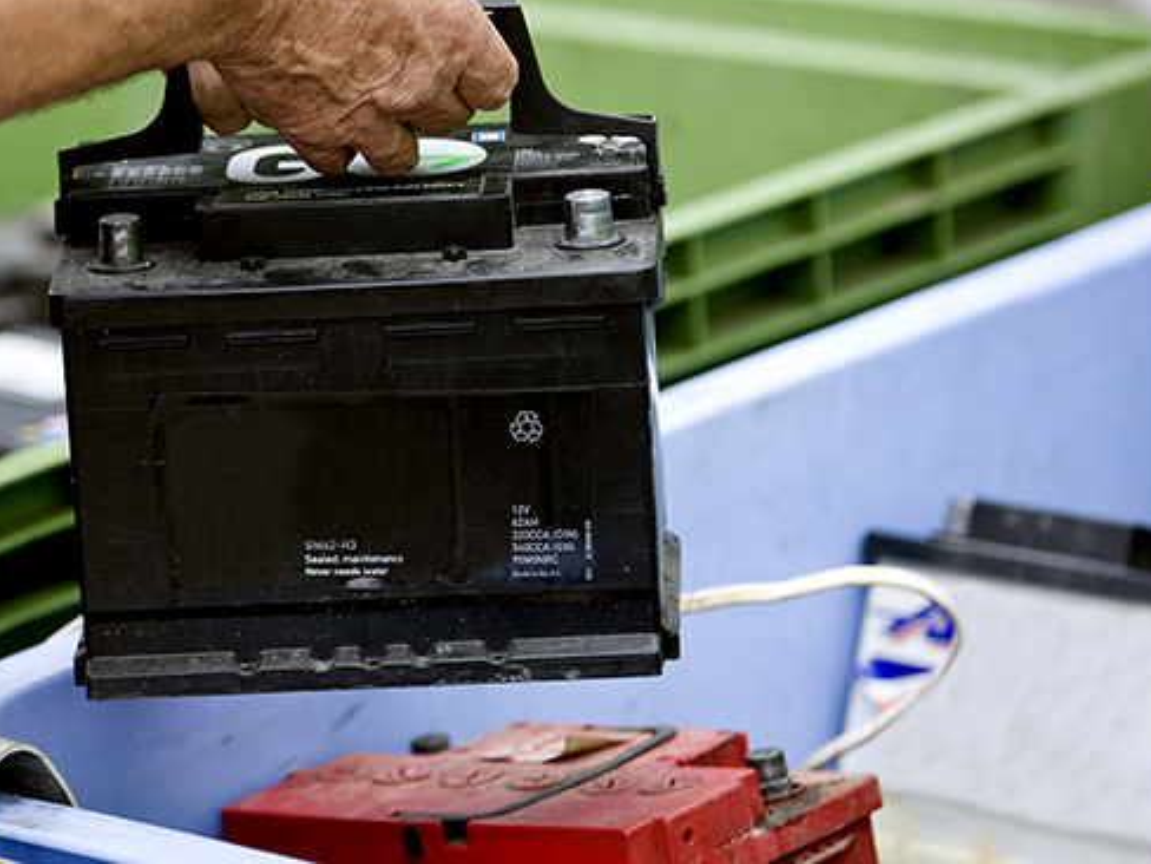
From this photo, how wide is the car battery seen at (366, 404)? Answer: Best guess: 0.2 metres.
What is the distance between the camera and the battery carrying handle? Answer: I'd estimate 1.3 metres.
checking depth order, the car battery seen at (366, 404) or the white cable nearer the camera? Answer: The car battery, I think.
